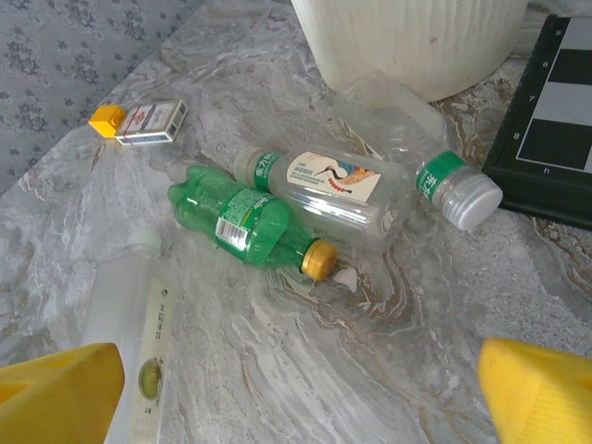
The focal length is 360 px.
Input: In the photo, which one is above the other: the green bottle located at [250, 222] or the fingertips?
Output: the green bottle located at [250, 222]
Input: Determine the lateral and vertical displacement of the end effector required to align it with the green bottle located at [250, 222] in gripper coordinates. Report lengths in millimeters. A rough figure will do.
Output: 37 to the left, 49 down
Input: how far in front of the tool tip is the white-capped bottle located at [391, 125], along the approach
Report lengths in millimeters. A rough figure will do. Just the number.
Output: 225
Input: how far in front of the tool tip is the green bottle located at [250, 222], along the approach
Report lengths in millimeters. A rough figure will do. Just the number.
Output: 187
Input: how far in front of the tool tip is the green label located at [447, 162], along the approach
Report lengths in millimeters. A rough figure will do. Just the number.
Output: 188
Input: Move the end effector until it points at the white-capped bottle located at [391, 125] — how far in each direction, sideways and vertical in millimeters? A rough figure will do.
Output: 76 to the right, 19 up
